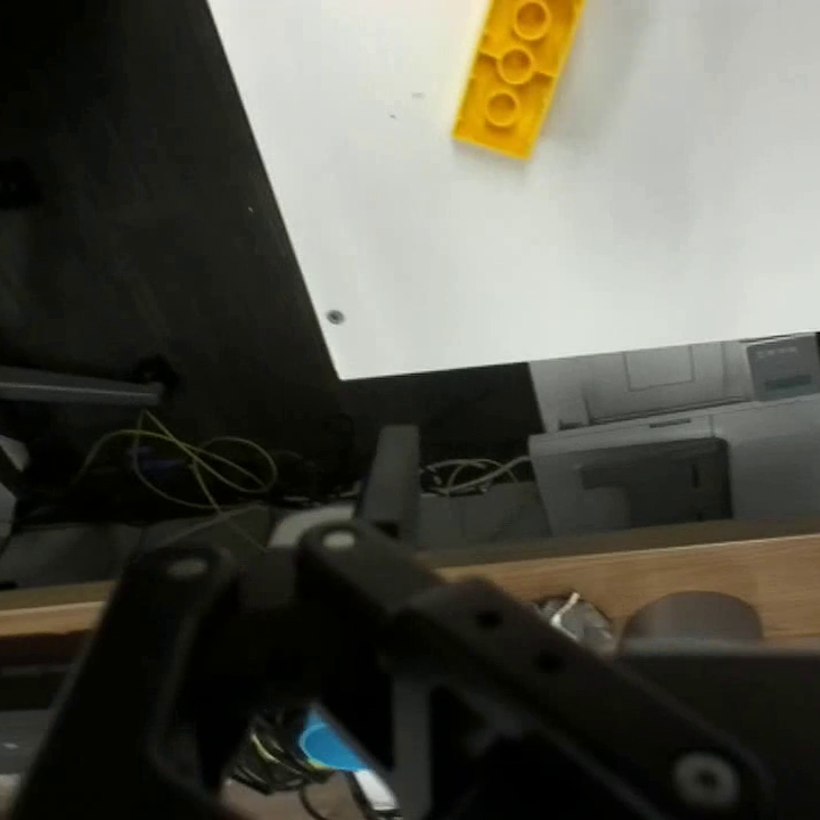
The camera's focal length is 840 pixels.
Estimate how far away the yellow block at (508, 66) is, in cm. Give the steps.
True span ≈ 3.1 cm
Opposite edges: (475, 57), (557, 80)
Apparent span = √((557 - 475)² + (80 - 57)²) = 85 px
Depth = focal length · true span / apparent span = 840 · 3.1 / 85 = 30.6 cm
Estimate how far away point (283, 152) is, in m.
0.347
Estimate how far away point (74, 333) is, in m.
1.401
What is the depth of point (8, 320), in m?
1.389
